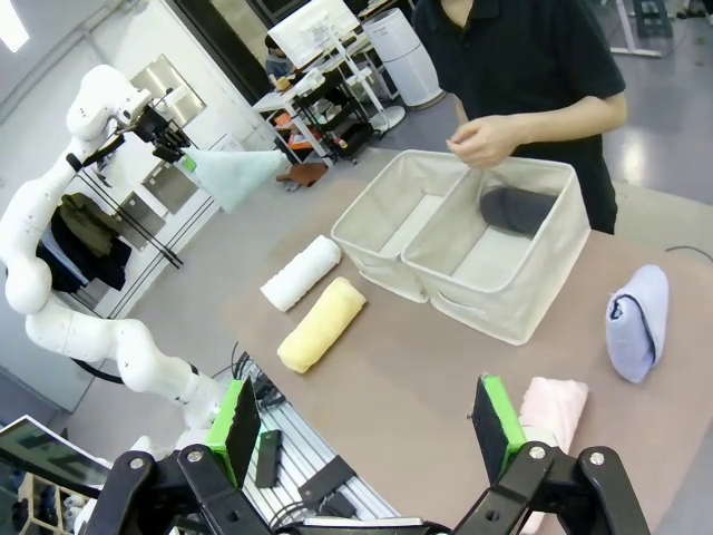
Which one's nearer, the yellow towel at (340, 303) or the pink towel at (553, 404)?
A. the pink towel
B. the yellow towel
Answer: A
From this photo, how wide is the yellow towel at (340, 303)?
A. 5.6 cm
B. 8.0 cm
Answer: B
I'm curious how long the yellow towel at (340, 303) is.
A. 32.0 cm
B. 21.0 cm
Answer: B
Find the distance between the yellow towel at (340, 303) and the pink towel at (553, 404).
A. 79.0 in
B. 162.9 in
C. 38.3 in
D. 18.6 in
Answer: D
